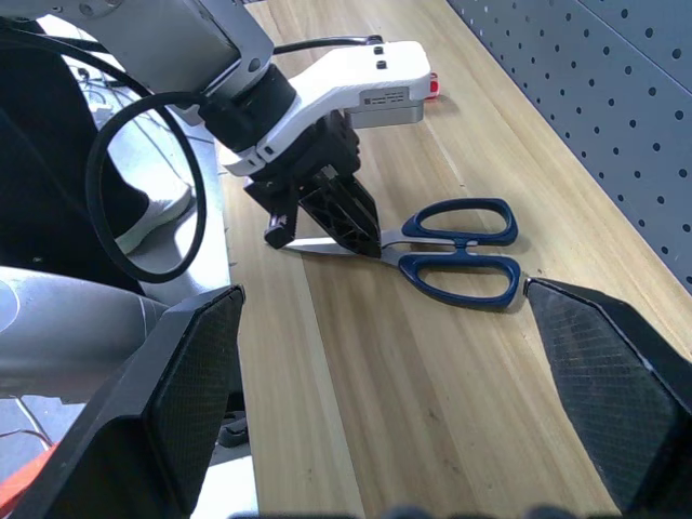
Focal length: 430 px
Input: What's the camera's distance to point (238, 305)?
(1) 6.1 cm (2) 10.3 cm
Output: 2
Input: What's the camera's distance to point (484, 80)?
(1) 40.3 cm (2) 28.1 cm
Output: 1
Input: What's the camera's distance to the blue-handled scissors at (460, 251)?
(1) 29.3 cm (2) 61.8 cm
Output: 1
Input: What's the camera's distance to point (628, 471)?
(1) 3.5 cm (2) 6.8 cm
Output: 2
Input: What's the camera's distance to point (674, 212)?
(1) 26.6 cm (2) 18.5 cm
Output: 1
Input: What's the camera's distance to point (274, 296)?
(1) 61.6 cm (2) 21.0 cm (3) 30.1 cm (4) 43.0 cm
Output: 3
